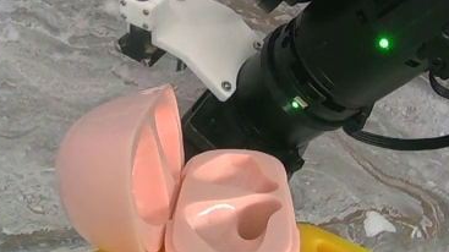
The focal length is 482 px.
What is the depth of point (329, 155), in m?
0.364
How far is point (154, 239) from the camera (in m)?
0.073
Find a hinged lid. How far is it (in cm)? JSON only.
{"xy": [120, 169], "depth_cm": 6.9}
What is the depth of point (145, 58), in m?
0.277
